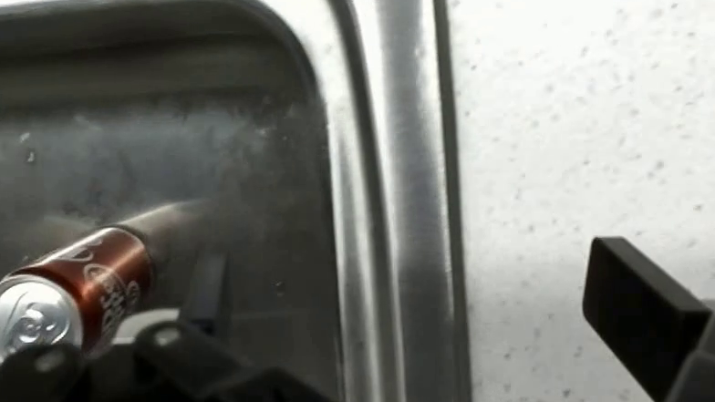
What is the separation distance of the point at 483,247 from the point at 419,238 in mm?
30

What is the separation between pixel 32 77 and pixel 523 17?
0.224 meters

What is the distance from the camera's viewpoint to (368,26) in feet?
0.839

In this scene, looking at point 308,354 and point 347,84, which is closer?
point 347,84

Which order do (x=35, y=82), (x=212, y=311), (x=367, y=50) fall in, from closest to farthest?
(x=212, y=311) < (x=367, y=50) < (x=35, y=82)

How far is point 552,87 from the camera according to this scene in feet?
0.883

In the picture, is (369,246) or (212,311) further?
(369,246)

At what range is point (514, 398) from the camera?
0.283m

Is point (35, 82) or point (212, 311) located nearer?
point (212, 311)

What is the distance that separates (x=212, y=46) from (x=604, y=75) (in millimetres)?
157

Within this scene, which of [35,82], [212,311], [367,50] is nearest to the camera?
[212,311]

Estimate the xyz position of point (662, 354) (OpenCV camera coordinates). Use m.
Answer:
(0.058, 0.030, 0.137)

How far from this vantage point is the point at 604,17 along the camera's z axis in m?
0.266

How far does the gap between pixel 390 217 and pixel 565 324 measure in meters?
0.085

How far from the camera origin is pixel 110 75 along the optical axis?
0.301 metres

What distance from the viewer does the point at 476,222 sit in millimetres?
274

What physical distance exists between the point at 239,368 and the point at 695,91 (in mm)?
233

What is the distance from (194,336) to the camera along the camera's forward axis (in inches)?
4.50

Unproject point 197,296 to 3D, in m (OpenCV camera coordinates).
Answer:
(-0.032, 0.019, 0.129)

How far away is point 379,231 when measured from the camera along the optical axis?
259mm

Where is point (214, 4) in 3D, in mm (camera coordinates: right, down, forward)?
(-56, -77, 258)

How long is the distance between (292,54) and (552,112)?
104 millimetres

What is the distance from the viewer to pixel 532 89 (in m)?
0.269
